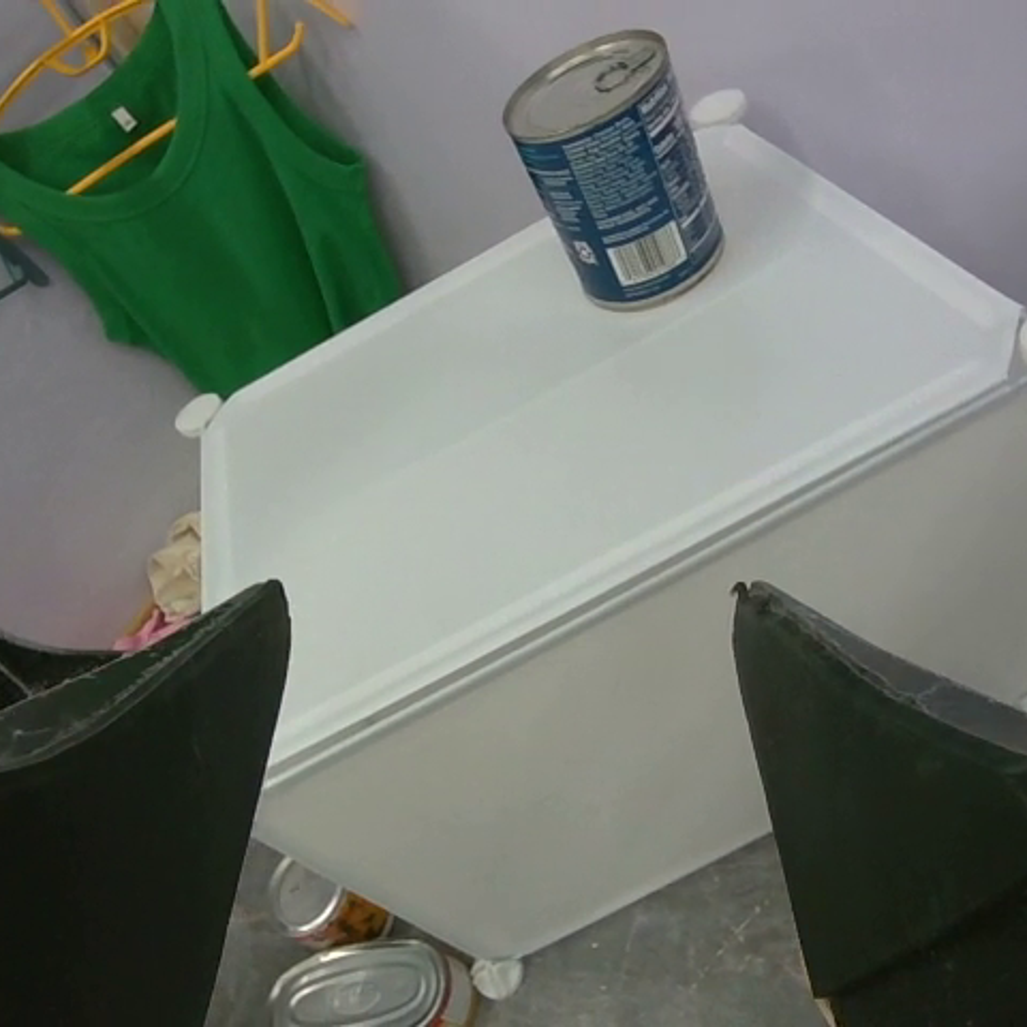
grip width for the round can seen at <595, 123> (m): 0.08
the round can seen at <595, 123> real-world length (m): 0.13
